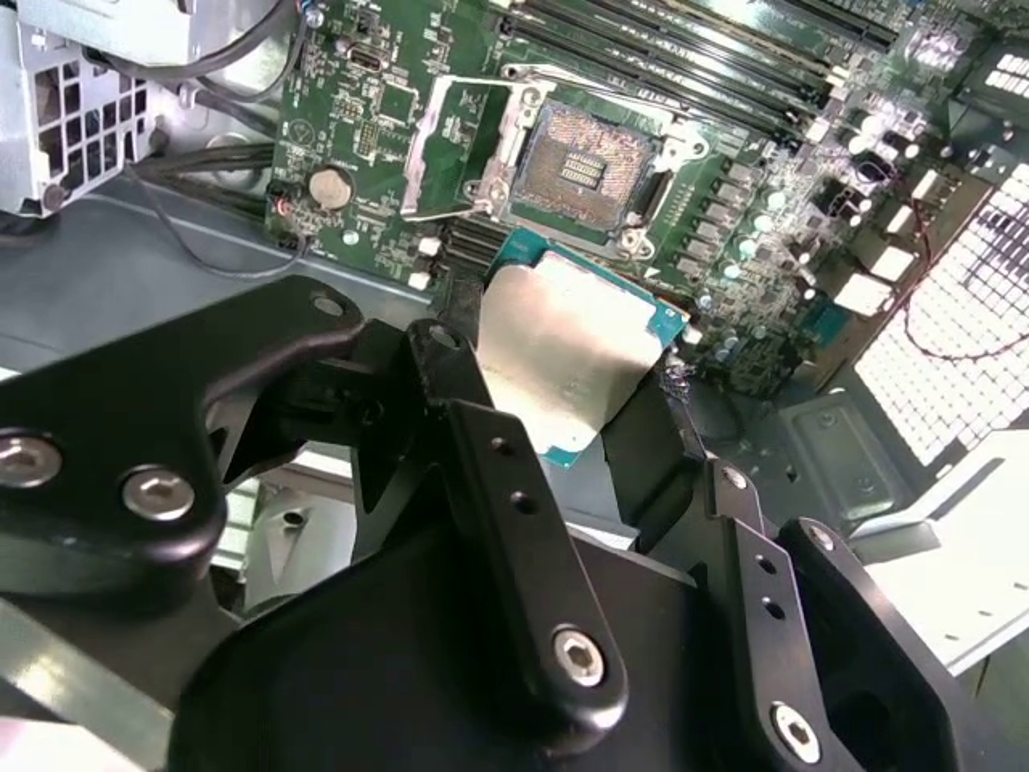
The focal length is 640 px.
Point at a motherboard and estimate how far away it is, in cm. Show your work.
Position in the image: (756, 160)
Opposite edges: (269, 199), (981, 199)
Apparent size = 981 - 269 = 712 px
Physical size ≈ 32.9 cm
Depth = focal length · physical size / apparent size = 640 · 32.9 / 712 = 29.6 cm
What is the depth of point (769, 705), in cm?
6.8
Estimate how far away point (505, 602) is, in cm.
6.5
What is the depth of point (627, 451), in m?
0.140
